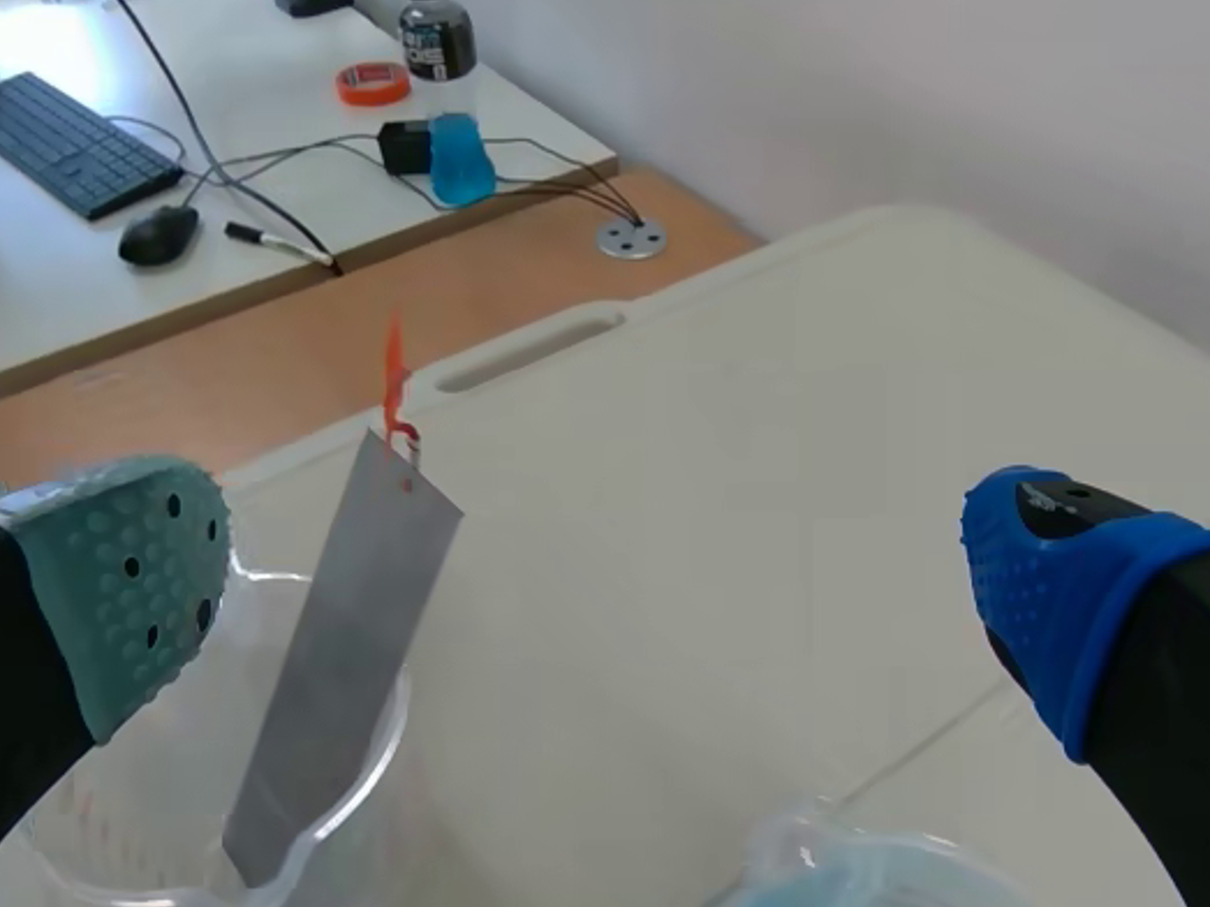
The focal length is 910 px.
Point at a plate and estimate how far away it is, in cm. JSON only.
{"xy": [345, 646], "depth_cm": 24.0}
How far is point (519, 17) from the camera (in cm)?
110.8
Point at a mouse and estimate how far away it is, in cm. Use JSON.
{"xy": [160, 234], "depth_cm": 88.7}
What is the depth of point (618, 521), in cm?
37.7
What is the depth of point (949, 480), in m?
0.390
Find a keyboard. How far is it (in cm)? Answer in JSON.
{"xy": [65, 139], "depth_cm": 103.8}
